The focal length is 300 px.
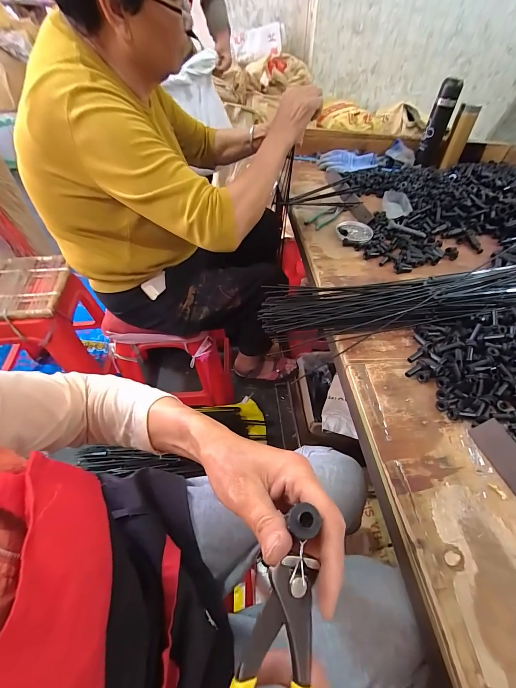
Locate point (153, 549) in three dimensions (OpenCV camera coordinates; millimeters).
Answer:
(-128, 263, 376)

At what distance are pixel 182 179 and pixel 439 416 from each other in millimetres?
563

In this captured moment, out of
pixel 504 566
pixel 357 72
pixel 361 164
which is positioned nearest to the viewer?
pixel 504 566

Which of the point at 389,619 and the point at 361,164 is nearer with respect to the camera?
the point at 389,619

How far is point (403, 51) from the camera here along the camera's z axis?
1905 mm

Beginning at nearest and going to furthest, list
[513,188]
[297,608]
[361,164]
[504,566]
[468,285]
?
[297,608] < [504,566] < [468,285] < [513,188] < [361,164]

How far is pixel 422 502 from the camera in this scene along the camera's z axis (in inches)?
13.19

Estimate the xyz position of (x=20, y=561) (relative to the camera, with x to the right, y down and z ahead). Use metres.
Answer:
(-0.135, 0.127, 0.179)

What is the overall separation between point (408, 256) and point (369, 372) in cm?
35.0

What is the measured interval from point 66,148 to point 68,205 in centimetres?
11.1

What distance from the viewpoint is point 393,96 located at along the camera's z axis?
2.139 m

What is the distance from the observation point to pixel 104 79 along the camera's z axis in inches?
21.44

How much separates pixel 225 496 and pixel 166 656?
0.807ft

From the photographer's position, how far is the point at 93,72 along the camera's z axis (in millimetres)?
542

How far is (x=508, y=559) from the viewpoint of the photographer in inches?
11.55

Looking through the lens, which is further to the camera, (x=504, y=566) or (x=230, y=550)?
(x=230, y=550)

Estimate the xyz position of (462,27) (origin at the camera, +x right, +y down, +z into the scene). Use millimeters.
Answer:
(1225, -1847, 1842)

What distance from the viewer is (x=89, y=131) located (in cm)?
54.3

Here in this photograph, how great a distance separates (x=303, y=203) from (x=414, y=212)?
289 mm

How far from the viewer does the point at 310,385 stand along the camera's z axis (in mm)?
1118

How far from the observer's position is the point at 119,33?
0.538 m

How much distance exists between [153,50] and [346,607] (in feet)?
2.896

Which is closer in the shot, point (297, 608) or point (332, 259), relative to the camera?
point (297, 608)
